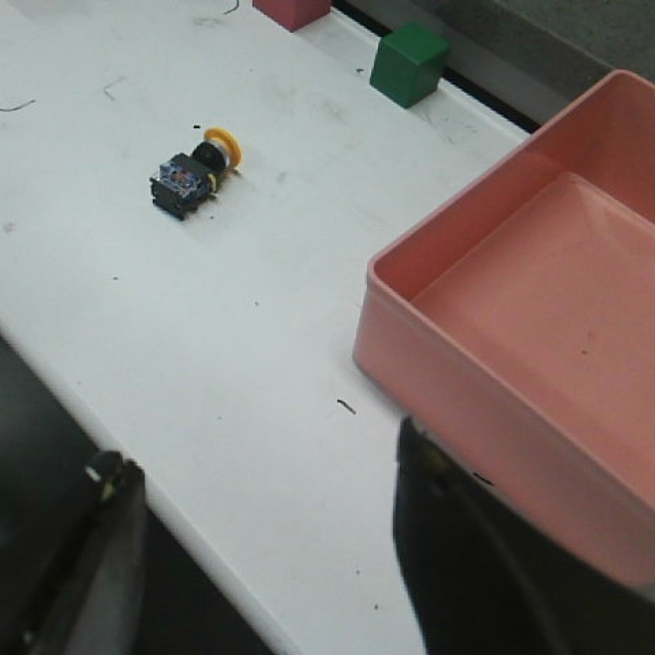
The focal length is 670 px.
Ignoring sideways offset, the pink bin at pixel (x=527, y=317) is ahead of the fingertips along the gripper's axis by 14.8 inches.
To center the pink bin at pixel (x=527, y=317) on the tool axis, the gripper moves 7.9 inches right and 4.3 inches down.
